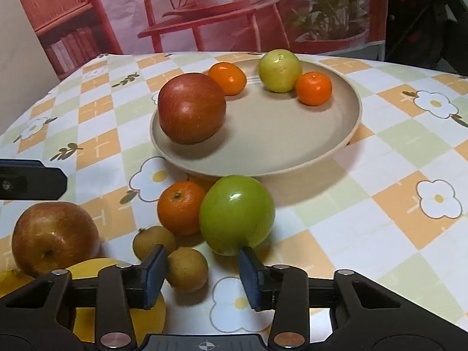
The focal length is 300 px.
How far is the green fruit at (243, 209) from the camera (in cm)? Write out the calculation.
Real size: about 4.6 cm
Edge pixels: (201, 231), (271, 196)
Size in the image = sqrt((271 - 201)^2 + (231 - 196)^2) = 78 px
Depth = focal length * real size / size in the image = 300 * 4.6 / 78 = 17.7 cm
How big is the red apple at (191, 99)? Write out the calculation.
Real size: about 6.5 cm
Edge pixels: (191, 72), (191, 144)
Size in the image = 144 - 72 = 72 px
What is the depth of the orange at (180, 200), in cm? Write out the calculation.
Real size: about 3.7 cm
Edge pixels: (175, 234), (184, 181)
Size in the image = sqrt((184 - 175)^2 + (234 - 181)^2) = 54 px
Depth = focal length * real size / size in the image = 300 * 3.7 / 54 = 20.6 cm
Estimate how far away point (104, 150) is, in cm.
31.5
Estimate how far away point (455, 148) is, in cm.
19.4
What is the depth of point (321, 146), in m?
0.231
